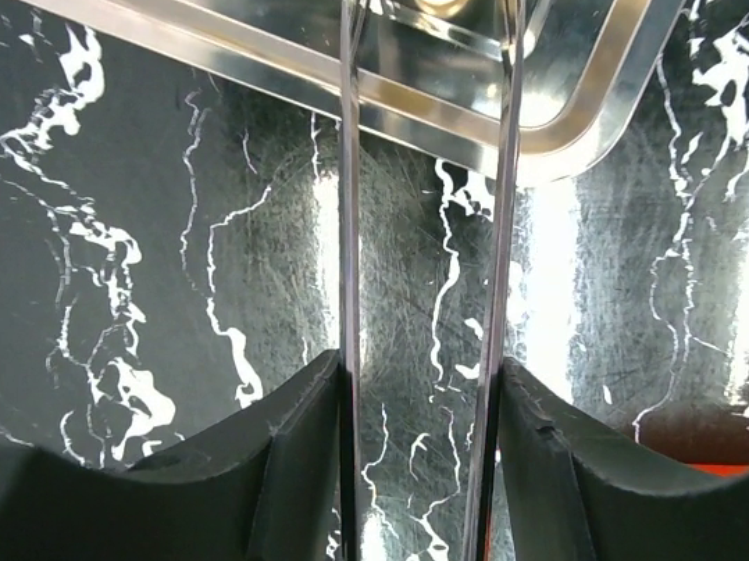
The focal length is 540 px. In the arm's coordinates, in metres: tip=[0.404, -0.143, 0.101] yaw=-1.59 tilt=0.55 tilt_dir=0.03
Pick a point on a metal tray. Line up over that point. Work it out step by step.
Metal tray: pixel (257, 24)
Going straight down, the gripper lands at: (431, 281)
Gap right in the picture ~ -0.065 m
Gap up in the picture ~ 0.100 m
Picture right, in the arm's axes = (cos(yaw), sin(yaw)) = (cos(-1.59), sin(-1.59)) = (-0.019, -1.000)
Picture up, in the arm's axes = (-sin(yaw), cos(yaw)) = (1.000, -0.019)
Move = gap right * picture right + gap up * picture up = -0.065 * (-0.019, -1.000) + 0.100 * (1.000, -0.019) = (0.101, 0.063) m
Target = tip + move = (0.404, -0.143) + (0.101, 0.063) = (0.505, -0.080) m
Distance to move = sqrt(0.101**2 + 0.063**2) = 0.119 m
Lined up already (within 0.02 m)? 0.119 >= 0.02, so no
